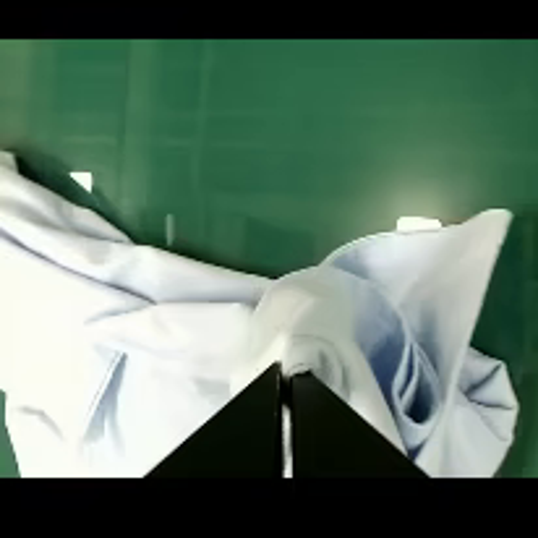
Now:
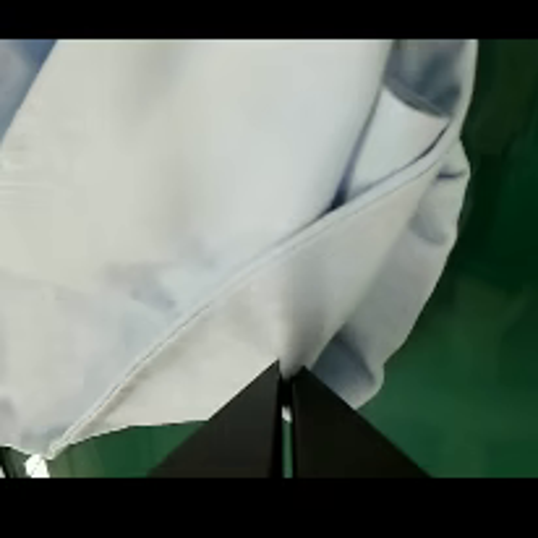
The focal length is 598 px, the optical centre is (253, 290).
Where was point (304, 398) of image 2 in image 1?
on the gripper
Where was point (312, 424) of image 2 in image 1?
on the gripper
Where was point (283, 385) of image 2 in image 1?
on the gripper
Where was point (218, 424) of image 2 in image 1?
on the gripper
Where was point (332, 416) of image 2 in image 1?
on the gripper
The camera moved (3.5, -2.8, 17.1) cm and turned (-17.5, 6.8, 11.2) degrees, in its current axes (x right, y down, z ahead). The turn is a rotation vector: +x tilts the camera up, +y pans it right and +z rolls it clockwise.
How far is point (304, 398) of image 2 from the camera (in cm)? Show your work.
Same point in image 1: it moves with the camera, so can't triangulate
Depth by eye ≈ 13.8 cm
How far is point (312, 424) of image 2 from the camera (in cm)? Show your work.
Same point in image 1: it moves with the camera, so can't triangulate
Depth by eye ≈ 12.5 cm
